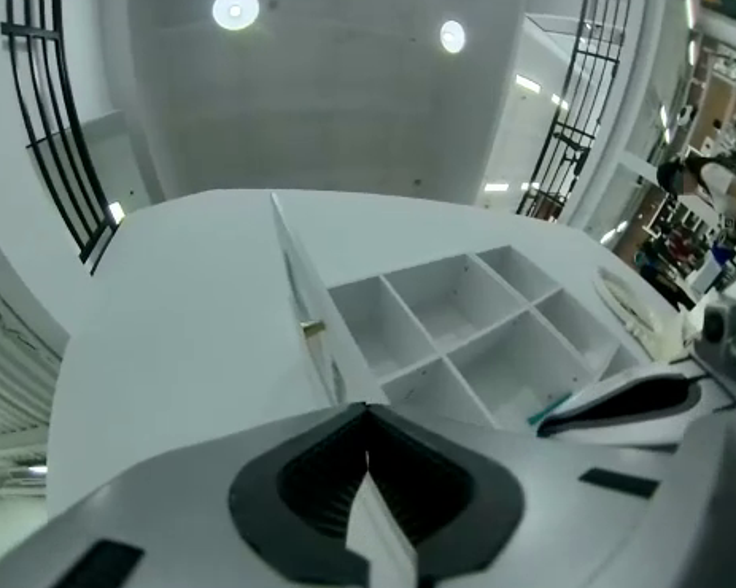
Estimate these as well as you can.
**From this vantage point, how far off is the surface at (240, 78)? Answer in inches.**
112.5 inches

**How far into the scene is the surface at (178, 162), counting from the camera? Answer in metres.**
3.082 metres

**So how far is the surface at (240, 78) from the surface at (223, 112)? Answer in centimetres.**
64.7 centimetres

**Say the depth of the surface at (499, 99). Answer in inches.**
150.8 inches

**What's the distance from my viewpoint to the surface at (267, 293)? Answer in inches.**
40.0 inches

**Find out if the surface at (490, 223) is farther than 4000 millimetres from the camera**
No

